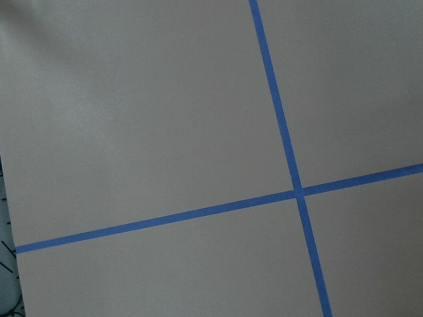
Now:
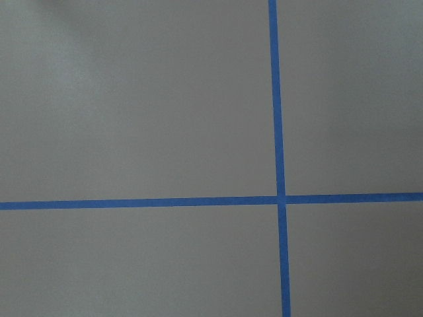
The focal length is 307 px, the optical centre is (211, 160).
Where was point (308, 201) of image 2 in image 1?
[326, 189]
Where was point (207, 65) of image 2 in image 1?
[201, 76]
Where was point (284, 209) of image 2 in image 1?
[303, 201]
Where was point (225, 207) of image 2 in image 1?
[244, 210]
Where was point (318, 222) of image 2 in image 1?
[340, 209]
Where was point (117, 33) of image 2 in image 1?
[111, 62]
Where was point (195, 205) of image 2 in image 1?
[215, 213]
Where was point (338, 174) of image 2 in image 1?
[351, 157]
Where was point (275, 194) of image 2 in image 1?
[291, 188]
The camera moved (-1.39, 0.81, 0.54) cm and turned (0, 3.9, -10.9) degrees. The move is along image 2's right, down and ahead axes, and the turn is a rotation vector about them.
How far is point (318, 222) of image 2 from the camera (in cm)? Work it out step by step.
Same point in image 1: (340, 209)
Lens distortion: small
Corrected for the turn = (340, 209) rotated by (0, -3.9, 10.9) degrees = (305, 229)
Disparity in x = 305 − 318 = -13 px
Pixels from centre = 305 − 211 = 94 px
Depth = (focal length × move right − pixels from centre × move ahead) / disparity = (307 × (-1.39) − 94 × 0.54) / (-13) = (-426.73 − 50.76) / (-13) = -477.49 / (-13) = 36.7 cm
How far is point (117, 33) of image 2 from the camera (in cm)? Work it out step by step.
Same point in image 1: (111, 62)
Lens distortion: small
Corrected for the turn = (111, 62) rotated by (0, -3.9, 10.9) degrees = (109, 40)
Disparity in x = 109 − 117 = -8 px, too small to triangulate
Depth by eye ≈ 40.9 cm
